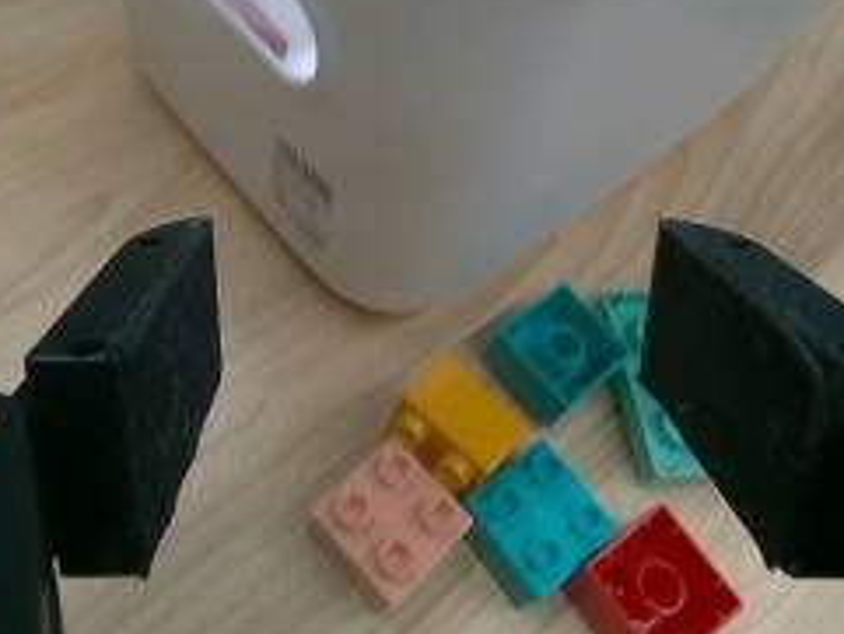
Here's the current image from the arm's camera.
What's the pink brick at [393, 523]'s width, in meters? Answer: To grasp the pink brick at [393, 523], the gripper must open about 0.032 m.
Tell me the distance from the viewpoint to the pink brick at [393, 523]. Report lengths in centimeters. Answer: The camera is separated from the pink brick at [393, 523] by 20.0 cm.
